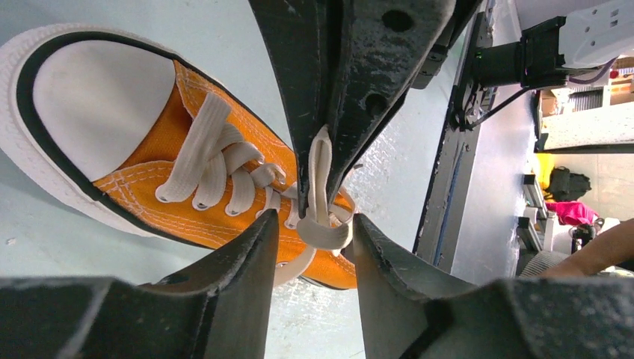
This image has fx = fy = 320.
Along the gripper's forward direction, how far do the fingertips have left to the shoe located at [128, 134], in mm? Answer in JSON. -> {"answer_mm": 13}
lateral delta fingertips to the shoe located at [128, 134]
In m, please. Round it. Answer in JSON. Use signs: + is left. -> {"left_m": 0.07}
